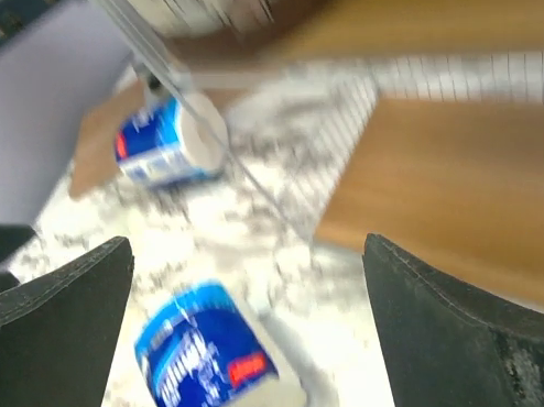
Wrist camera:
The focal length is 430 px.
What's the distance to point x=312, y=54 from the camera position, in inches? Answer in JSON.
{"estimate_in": 7.9}
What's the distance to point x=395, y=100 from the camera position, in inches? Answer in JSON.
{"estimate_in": 18.9}
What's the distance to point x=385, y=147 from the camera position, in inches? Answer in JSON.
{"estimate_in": 17.8}
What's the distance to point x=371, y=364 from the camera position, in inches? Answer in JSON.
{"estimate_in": 14.4}
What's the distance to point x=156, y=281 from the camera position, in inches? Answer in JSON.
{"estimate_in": 21.1}
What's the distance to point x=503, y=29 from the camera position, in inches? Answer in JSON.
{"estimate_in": 6.0}
